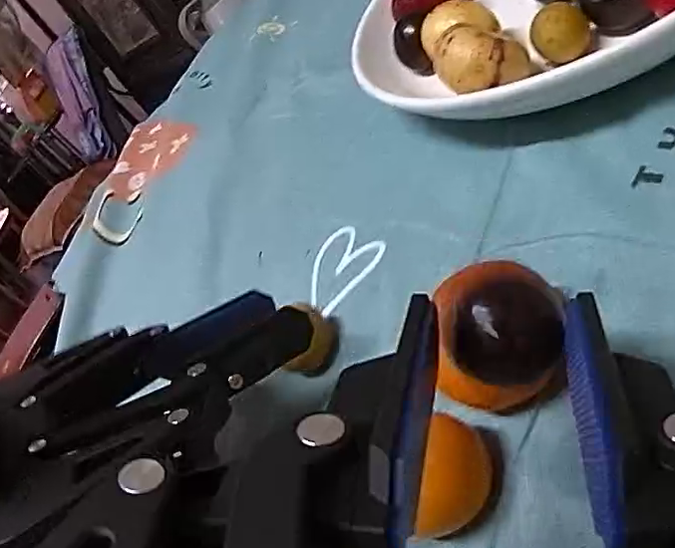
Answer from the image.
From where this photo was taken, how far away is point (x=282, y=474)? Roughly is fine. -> 8 centimeters.
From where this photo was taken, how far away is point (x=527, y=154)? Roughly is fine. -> 24 centimeters.
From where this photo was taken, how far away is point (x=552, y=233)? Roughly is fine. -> 21 centimeters.
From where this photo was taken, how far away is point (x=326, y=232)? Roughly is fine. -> 30 centimeters.
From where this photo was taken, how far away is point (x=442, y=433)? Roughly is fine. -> 16 centimeters.
